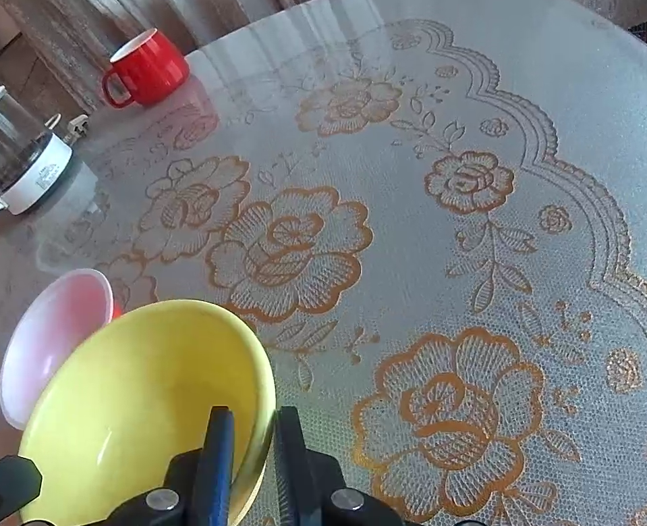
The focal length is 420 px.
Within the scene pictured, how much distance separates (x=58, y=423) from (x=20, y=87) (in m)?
2.031

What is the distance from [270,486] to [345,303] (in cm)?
10.5

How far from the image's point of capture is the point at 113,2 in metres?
1.257

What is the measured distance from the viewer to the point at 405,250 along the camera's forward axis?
0.236 m

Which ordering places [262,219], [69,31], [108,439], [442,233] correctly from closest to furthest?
1. [108,439]
2. [442,233]
3. [262,219]
4. [69,31]

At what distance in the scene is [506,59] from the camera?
12.48 inches

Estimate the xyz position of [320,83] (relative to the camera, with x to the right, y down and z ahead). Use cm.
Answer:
(0.2, -17.6, 38.2)

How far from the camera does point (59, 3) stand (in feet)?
3.898

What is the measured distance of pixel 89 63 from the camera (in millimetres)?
1431

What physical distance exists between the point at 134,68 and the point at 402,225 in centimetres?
43.8

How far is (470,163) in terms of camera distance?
0.259 metres

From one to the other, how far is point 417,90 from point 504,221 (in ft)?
0.518

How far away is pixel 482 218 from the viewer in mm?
231

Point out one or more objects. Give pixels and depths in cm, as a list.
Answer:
- red mug (146, 70): 47.8 cm
- round table (497, 256): 21.4 cm
- yellow bowl (139, 398): 16.5 cm

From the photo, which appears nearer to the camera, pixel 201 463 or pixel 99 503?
pixel 201 463

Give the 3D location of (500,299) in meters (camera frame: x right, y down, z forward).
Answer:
(0.091, 0.016, 0.198)

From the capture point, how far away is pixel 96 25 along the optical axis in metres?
1.317

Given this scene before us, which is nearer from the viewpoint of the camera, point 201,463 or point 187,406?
point 201,463
